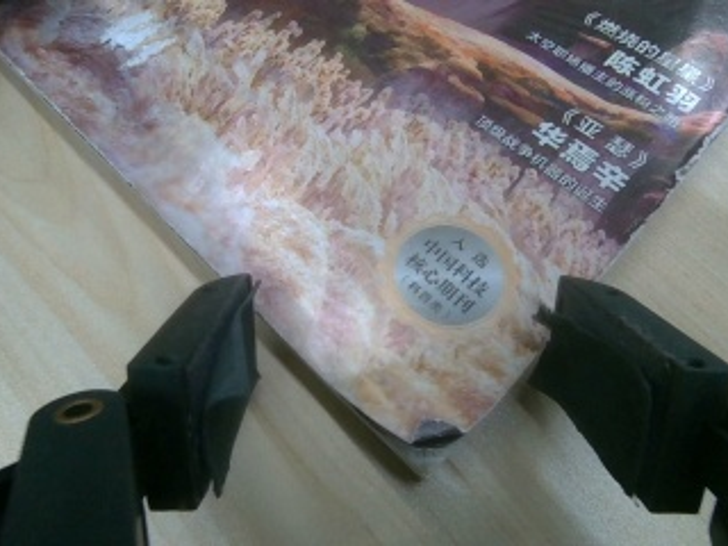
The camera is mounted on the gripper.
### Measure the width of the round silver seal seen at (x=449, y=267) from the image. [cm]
Just about 2.1 centimeters.

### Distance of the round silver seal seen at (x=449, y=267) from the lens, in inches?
The round silver seal seen at (x=449, y=267) sits about 3.8 inches away.

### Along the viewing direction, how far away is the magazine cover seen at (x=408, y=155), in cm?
Somewhere near 10.6 centimeters.

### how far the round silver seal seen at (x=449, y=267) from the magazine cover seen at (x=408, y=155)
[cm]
About 2.7 centimeters apart.

